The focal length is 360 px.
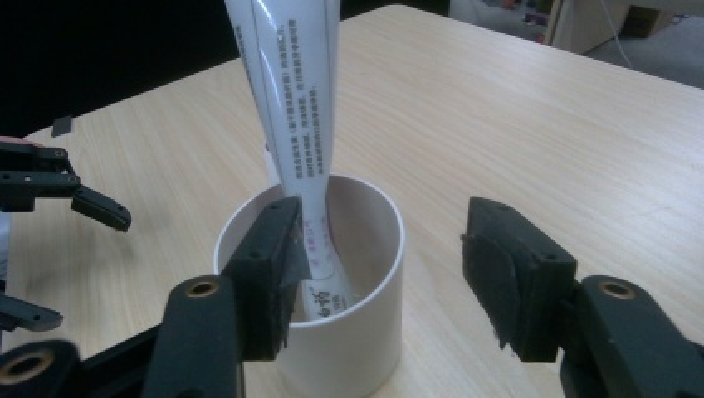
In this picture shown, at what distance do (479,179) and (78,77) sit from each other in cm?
57.4

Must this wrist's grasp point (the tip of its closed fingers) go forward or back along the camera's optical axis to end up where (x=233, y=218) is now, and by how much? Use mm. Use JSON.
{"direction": "forward", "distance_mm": 43}

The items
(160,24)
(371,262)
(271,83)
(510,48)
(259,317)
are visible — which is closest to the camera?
(259,317)

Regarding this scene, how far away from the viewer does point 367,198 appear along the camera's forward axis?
16.7 cm

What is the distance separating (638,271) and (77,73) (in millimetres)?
687

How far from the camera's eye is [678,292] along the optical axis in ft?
0.687

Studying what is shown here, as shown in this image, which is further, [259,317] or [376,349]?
[376,349]

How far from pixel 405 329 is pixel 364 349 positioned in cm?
7.2

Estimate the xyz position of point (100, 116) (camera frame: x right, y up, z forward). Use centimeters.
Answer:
(-31.7, 10.4, 45.3)

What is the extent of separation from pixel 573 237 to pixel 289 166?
210 millimetres

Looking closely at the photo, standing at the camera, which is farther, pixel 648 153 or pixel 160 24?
pixel 160 24

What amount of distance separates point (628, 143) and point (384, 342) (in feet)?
0.949

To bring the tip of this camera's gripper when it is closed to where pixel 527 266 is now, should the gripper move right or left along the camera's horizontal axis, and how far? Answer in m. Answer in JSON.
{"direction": "right", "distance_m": 0.026}

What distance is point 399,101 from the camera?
15.50 inches

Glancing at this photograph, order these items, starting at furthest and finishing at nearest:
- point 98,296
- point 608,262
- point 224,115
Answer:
point 224,115 → point 98,296 → point 608,262

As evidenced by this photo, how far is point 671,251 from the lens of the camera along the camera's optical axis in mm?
229

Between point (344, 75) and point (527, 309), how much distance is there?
422 mm

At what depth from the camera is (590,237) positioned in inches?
9.55

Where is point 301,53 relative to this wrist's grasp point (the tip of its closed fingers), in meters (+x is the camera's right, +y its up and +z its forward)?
(-0.026, 0.055, 0.009)

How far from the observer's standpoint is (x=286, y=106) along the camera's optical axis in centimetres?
12.5

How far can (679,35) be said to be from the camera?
176.9cm

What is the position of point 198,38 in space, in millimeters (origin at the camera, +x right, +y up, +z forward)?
(-248, 260, 582)

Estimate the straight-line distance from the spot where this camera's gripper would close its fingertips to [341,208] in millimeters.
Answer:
70

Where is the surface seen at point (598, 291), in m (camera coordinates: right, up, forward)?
(0.045, -0.017, 0.064)

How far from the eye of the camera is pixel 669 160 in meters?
0.286

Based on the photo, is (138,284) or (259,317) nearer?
(259,317)

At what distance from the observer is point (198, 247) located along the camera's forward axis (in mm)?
276
